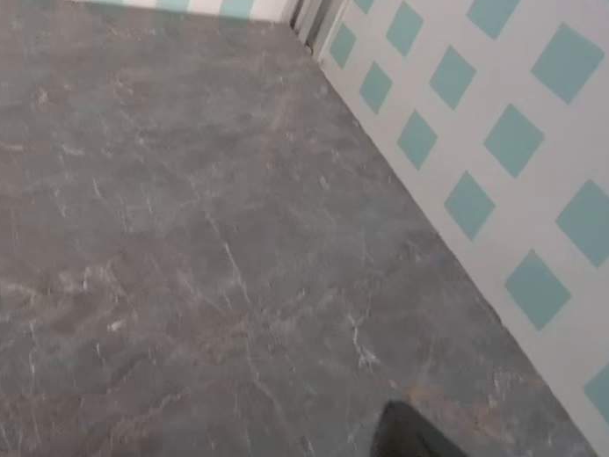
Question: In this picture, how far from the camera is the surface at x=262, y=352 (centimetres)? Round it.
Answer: The surface at x=262, y=352 sits about 27 cm away.

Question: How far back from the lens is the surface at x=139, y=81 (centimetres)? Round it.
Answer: 37 cm, roughly.

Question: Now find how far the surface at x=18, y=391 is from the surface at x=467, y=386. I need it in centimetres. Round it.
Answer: About 19 cm, straight-line.

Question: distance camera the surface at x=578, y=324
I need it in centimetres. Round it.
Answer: Depth: 38 cm.

